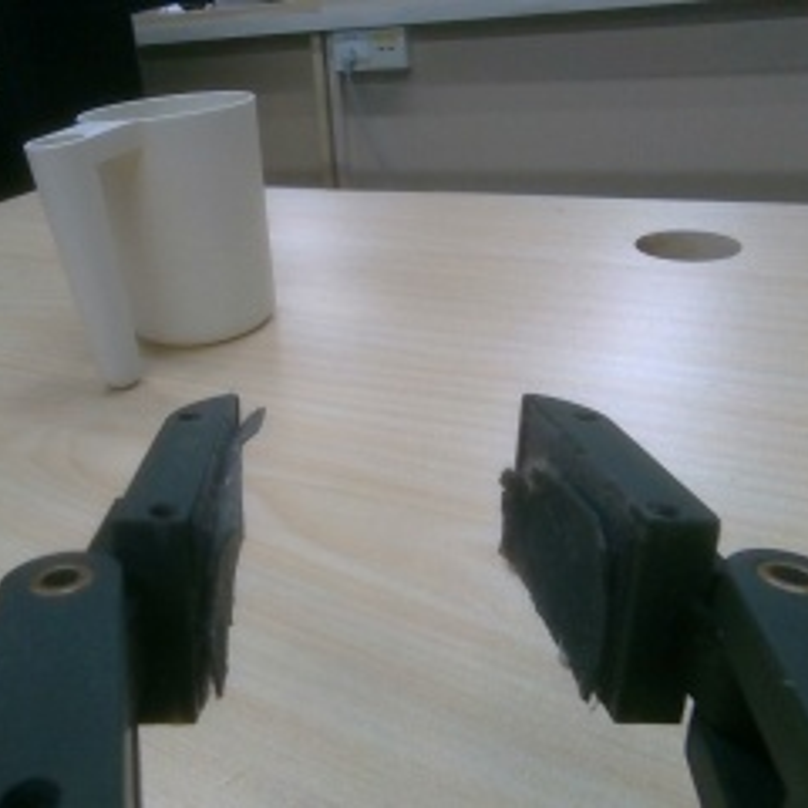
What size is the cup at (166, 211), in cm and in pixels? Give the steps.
True size: about 11.5 cm
Edges: (132, 101), (208, 341)
Size in the image = sqrt((208 - 132)^2 + (341 - 101)^2) = 252 px
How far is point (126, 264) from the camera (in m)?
0.305
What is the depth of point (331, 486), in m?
0.226
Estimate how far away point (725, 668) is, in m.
0.067
